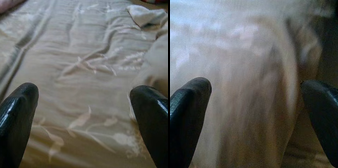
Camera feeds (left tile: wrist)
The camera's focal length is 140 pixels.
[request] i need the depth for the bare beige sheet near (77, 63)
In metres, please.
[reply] The depth is 0.431 metres.
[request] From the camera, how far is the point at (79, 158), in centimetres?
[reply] Maybe 28.2 centimetres.
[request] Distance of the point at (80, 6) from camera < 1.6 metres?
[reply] Yes.
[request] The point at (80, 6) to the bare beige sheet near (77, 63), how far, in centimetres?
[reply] About 40.4 centimetres apart.
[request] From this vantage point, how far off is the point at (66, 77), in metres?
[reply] The camera is 0.390 metres from the point at (66, 77).
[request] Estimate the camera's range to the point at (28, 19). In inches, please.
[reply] Depth: 23.6 inches.
